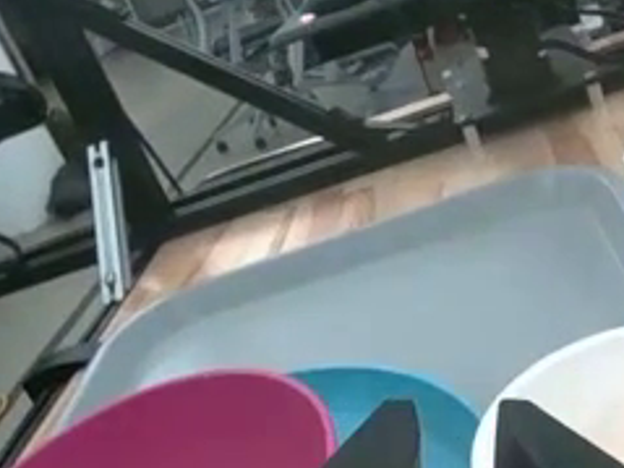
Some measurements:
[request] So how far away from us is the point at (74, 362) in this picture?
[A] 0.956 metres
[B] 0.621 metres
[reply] [B]
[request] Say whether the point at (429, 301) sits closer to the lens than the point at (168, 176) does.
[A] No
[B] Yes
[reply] [B]
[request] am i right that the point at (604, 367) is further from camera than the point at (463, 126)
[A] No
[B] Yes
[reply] [A]
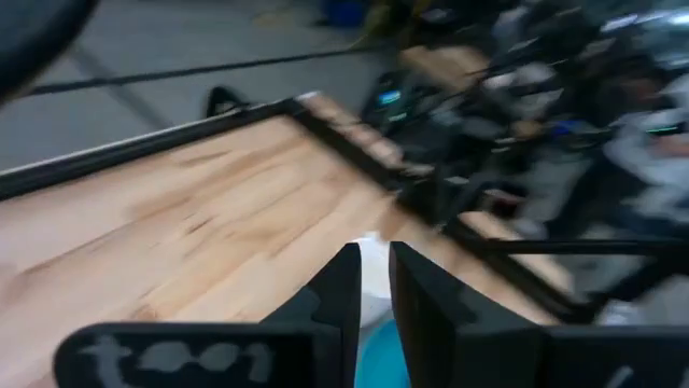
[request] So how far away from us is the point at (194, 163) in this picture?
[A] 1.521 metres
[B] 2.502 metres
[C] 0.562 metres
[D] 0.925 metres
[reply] [C]
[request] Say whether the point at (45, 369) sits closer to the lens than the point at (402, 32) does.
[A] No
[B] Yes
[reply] [B]
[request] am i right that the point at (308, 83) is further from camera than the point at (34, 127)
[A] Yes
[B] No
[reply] [A]
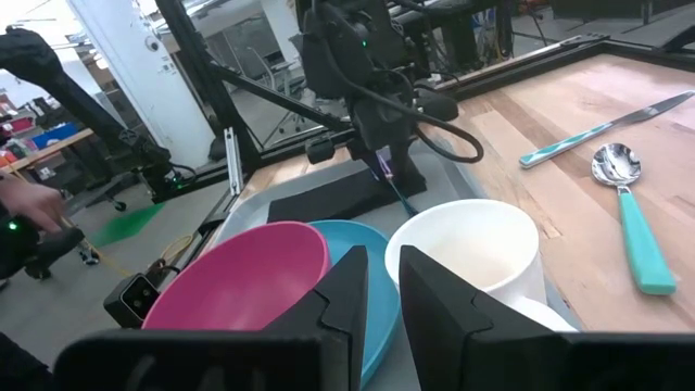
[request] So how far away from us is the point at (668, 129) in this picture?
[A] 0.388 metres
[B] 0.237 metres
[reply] [A]
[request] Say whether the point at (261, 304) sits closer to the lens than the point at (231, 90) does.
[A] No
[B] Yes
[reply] [B]
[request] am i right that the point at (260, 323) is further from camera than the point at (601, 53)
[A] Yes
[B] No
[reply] [B]
